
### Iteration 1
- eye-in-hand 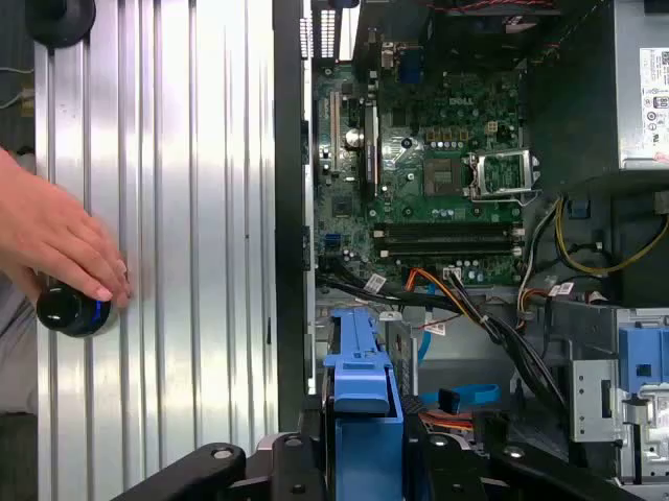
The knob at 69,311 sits 40.5 centimeters from the camera.
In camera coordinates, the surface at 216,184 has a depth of 46.3 centimeters.

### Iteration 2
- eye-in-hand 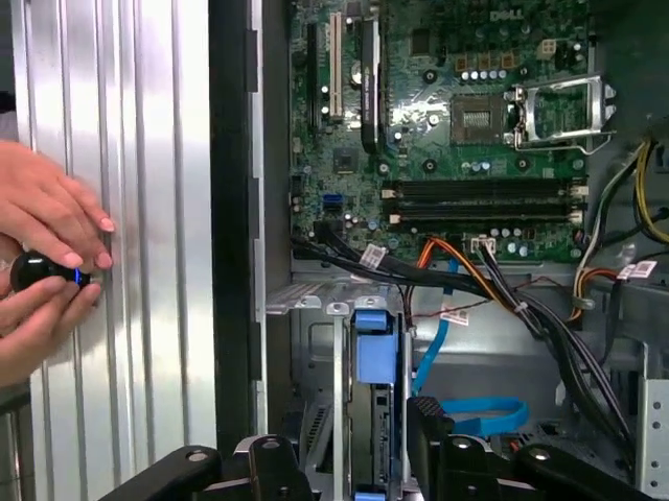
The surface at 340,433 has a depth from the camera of 23.1 centimeters.
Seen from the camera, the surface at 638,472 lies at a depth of 20.7 centimeters.

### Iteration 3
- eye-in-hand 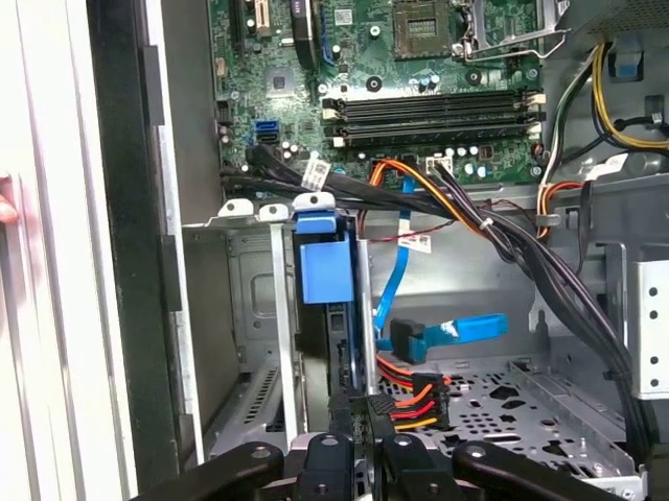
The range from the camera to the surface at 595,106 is 28.7 centimeters.

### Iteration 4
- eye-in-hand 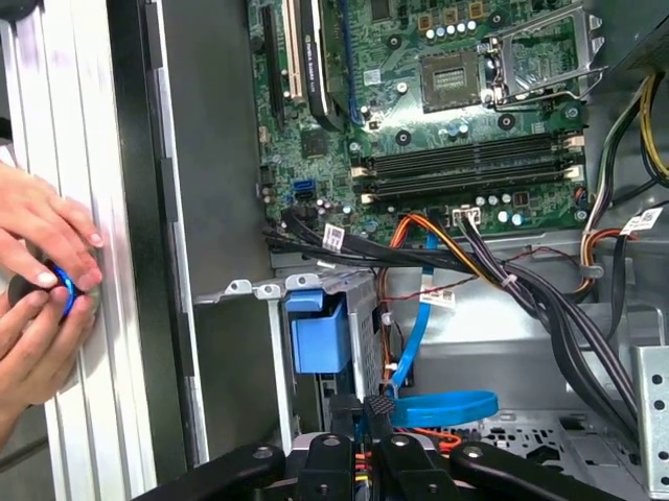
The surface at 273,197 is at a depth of 34.5 centimeters.
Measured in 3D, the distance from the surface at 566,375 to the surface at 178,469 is 19.8 centimeters.
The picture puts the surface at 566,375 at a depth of 20.6 centimeters.

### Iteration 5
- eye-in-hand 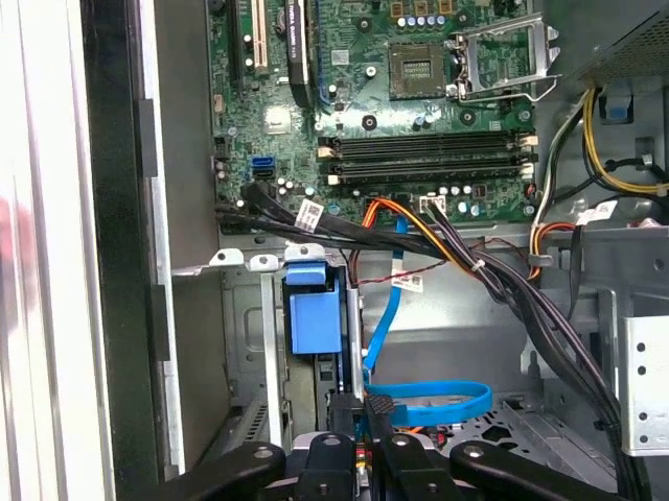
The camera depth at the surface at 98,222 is 16.3 centimeters.
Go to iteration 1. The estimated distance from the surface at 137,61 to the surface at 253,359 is 36.0 centimeters.

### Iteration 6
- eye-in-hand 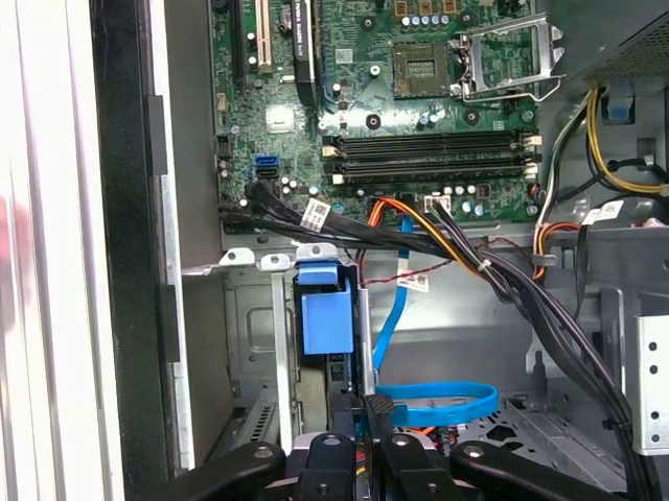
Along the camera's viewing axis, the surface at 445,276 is 33.5 centimeters out.
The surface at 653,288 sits 20.8 centimeters from the camera.
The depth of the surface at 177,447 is 16.8 centimeters.
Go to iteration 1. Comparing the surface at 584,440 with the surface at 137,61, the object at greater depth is the surface at 137,61.
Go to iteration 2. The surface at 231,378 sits 21.7 centimeters from the camera.
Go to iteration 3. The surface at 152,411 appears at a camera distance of 16.8 centimeters.
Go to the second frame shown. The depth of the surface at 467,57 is 34.0 centimeters.
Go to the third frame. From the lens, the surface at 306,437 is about 11.9 centimeters away.
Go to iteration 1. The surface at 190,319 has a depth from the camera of 46.0 centimeters.
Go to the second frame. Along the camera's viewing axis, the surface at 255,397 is 22.2 centimeters out.
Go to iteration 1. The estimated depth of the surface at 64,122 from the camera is 46.1 centimeters.
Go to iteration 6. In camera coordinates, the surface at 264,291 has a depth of 32.9 centimeters.
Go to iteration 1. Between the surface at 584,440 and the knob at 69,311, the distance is 46.5 centimeters.
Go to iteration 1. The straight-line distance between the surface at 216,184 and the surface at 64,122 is 18.6 centimeters.
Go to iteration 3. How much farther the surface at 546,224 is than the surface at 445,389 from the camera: 10.4 centimeters.
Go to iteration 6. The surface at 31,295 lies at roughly 33.8 centimeters from the camera.
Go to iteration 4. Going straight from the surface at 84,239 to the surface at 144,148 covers 26.5 centimeters.
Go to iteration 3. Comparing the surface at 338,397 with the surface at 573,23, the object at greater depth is the surface at 573,23.
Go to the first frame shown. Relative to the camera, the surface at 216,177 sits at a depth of 46.3 centimeters.
